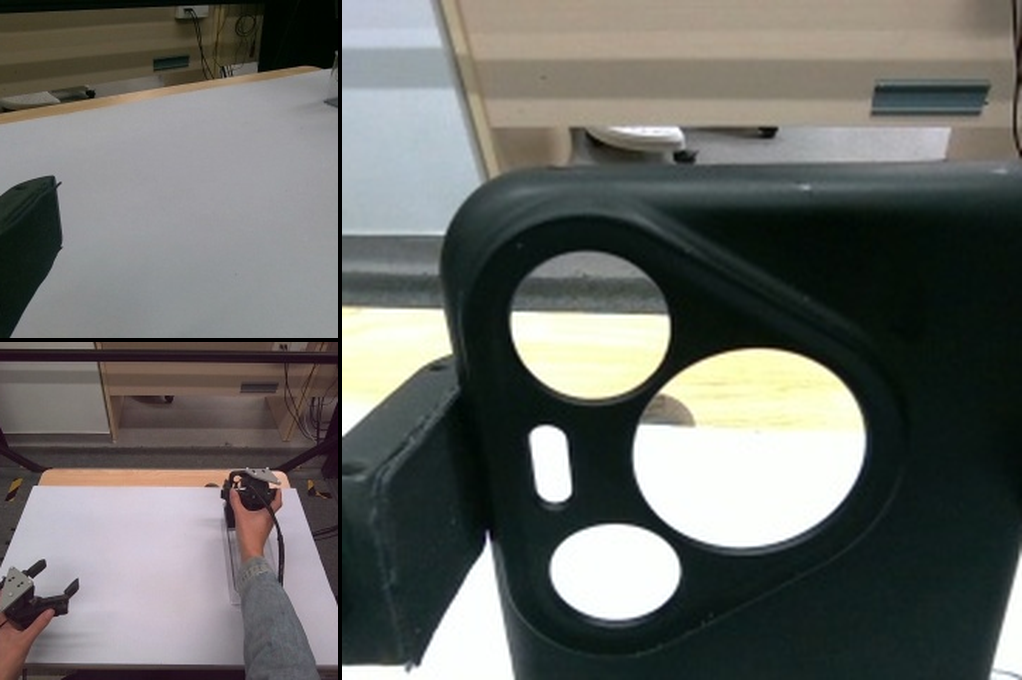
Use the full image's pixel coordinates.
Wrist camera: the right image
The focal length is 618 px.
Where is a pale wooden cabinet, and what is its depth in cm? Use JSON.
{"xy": [739, 72], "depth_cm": 117.3}
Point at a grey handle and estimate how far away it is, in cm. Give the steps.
Pixel: (930, 97)
Edges: (873, 97), (986, 97)
Apparent span = 986 − 873 = 113 px
True span ≈ 21.3 cm
Distance = focal length × true span / apparent span = 618 × 21.3 / 113 = 116.5 cm
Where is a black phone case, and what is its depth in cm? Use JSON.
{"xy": [839, 426], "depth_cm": 26.6}
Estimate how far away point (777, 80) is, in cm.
117.9
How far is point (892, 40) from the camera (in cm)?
111.3
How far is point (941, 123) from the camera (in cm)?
120.9
